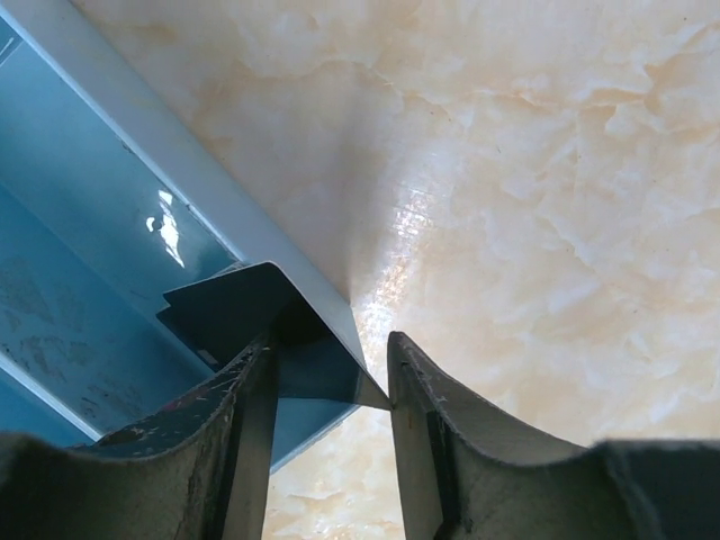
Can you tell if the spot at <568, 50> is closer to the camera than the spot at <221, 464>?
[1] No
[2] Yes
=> [1]
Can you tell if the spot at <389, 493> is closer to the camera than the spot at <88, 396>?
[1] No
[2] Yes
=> [1]
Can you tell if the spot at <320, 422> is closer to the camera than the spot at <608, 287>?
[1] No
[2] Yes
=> [2]
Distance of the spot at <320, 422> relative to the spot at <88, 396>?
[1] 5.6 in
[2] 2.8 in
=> [2]
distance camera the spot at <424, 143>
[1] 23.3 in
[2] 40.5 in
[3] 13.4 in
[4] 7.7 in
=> [4]
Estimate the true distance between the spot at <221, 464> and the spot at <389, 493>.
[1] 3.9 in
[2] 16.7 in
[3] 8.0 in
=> [3]
